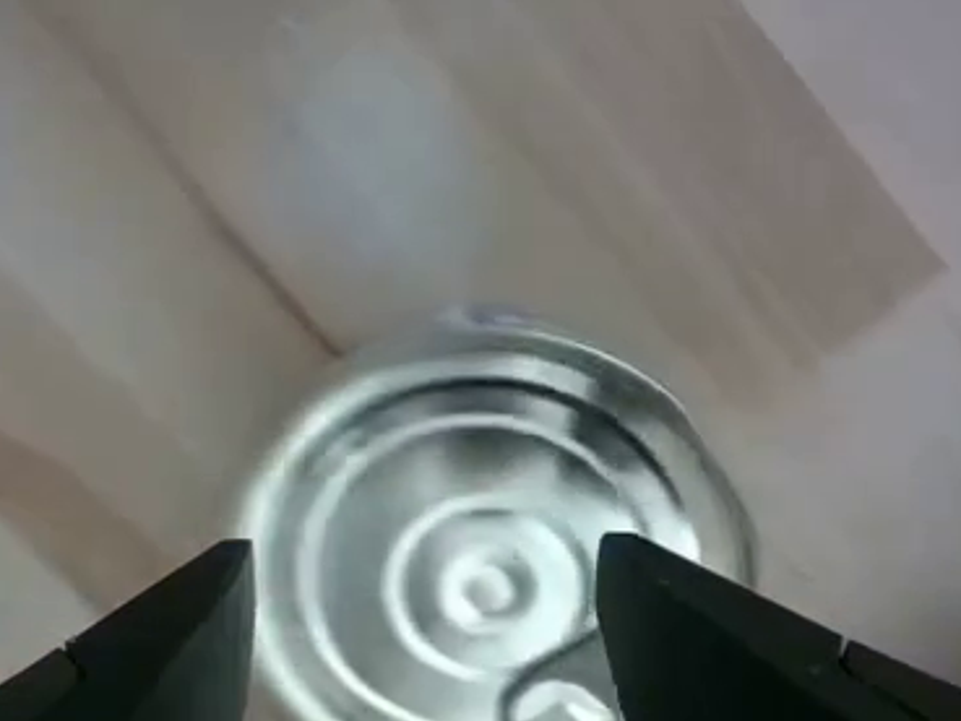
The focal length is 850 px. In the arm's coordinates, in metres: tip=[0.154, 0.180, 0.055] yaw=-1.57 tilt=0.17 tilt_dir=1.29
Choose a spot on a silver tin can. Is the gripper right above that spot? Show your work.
Silver tin can: at (485, 446)
Spot straight below the gripper: (466, 442)
Gap right in the image ≈ 0.003 m
Gap up in the image ≈ -0.001 m
Image right, in the arm's axes = (cos(yaw), sin(yaw)) = (cos(-1.57), sin(-1.57)) = (0.001, -1.000)
Image up, in the arm's axes = (-sin(yaw), cos(yaw)) = (1.000, 0.001)
Move = gap right × image right + gap up × image up = 0.003 × (0.001, -1.000) + (-0.001) × (1.000, 0.001) = (-0.001, -0.003) m
Goal = tip + move = (0.154, 0.180) + (-0.001, -0.003) = (0.153, 0.177) m
Length of the move = √((-0.001)² + (-0.003)²) = 0.003 m
Lined up (within 0.02 m)? 0.003 < 0.02, so yes
